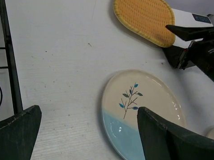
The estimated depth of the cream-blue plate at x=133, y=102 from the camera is 0.359 m.
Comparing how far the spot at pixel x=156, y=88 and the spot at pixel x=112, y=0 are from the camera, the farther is the spot at pixel x=112, y=0.
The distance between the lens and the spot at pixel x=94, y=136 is 0.295 m.
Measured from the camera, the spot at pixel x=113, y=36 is 0.428 m away.
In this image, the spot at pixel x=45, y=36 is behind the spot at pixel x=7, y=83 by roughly 0.072 m.
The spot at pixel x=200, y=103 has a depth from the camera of 0.477 m.
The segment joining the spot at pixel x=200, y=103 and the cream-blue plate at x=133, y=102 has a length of 0.226 m.
